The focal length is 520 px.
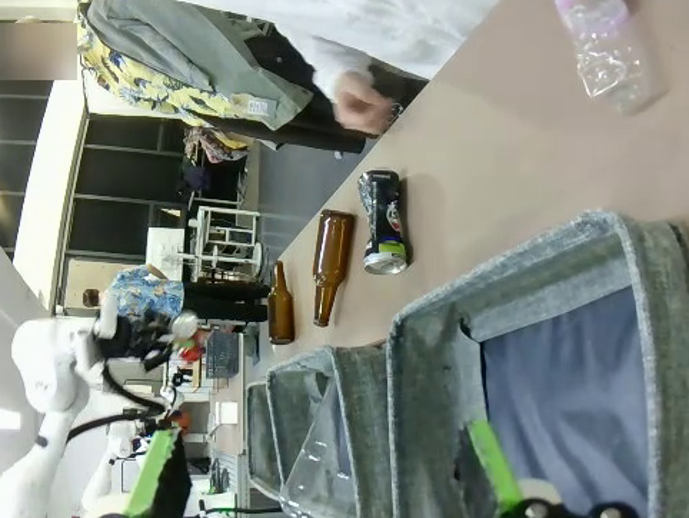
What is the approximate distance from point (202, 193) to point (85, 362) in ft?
15.269

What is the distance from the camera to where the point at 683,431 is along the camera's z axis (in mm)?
217

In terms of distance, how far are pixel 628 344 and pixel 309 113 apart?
3.843 ft

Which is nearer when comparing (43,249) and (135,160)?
(43,249)

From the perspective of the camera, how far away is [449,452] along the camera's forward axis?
46.7cm

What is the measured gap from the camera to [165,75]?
1.230 meters

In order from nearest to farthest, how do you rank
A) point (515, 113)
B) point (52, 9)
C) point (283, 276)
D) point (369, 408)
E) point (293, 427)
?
point (515, 113), point (369, 408), point (293, 427), point (283, 276), point (52, 9)

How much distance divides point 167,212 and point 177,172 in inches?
19.27

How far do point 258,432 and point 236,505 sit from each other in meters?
1.318

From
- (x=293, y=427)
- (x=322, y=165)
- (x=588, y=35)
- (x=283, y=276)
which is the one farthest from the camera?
(x=322, y=165)

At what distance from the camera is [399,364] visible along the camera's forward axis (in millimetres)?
481

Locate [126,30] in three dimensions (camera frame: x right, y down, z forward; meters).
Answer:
(-0.555, -0.601, 1.169)

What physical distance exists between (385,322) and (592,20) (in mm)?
472

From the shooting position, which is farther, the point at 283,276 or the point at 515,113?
the point at 283,276

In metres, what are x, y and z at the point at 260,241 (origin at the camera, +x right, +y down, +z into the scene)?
(-0.860, -0.188, 5.271)

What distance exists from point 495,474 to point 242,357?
241.5cm

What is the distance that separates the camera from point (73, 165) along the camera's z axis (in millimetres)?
5101

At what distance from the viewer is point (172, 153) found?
5612 mm

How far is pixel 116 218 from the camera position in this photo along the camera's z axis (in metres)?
5.281

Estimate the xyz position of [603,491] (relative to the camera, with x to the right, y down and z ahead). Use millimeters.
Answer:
(190, 163, 313)

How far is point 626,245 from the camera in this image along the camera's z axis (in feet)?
0.803

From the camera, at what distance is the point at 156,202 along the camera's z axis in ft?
17.895

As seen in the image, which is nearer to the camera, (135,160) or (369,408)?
(369,408)
